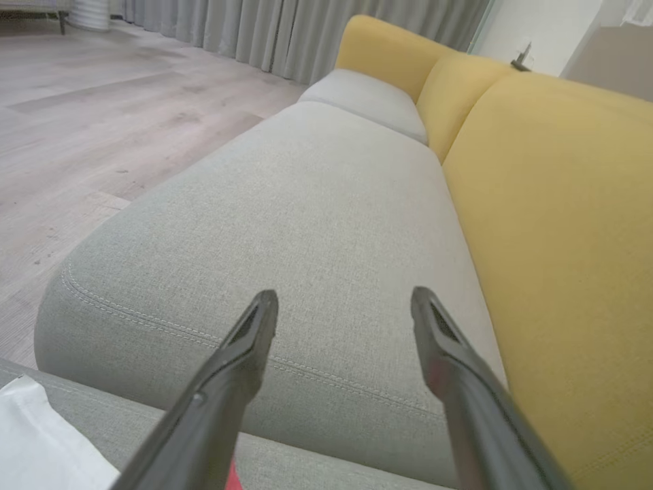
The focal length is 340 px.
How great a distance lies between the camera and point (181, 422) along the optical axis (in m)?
0.064

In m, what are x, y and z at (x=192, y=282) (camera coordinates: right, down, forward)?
(-0.142, 0.040, 0.359)

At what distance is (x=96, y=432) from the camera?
20.9cm

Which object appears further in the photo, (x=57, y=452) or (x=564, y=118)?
(x=564, y=118)

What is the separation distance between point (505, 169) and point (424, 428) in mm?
622

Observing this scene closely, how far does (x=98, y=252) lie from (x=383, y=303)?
32.7 centimetres

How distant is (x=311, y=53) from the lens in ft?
9.900

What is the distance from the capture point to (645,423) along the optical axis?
0.948 ft

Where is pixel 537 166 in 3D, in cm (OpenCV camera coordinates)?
(39.7, -14.9, 62.6)

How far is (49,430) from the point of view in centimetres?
19.5

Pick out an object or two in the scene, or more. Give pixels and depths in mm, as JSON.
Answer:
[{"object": "grey cushion", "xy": [312, 205], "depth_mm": 541}]

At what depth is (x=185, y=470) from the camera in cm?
5.8

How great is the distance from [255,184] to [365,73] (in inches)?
80.43

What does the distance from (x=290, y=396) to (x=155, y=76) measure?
2.266 meters

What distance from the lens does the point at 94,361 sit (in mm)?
331

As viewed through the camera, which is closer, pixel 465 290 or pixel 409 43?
pixel 465 290

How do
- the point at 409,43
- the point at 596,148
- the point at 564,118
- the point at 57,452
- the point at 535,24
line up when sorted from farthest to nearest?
the point at 409,43, the point at 535,24, the point at 564,118, the point at 596,148, the point at 57,452

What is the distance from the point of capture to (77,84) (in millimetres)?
1614
